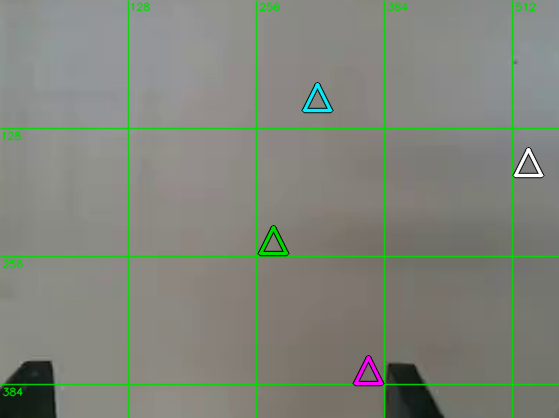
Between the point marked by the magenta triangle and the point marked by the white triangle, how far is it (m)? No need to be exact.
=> ~0.29 m
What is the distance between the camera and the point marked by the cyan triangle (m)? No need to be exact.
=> ~0.59 m
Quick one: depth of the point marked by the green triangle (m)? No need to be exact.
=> ~0.62 m
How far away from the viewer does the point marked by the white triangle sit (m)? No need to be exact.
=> ~0.60 m
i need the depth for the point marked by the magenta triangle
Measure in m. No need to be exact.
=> ~0.65 m
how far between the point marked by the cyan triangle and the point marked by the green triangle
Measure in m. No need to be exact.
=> ~0.16 m
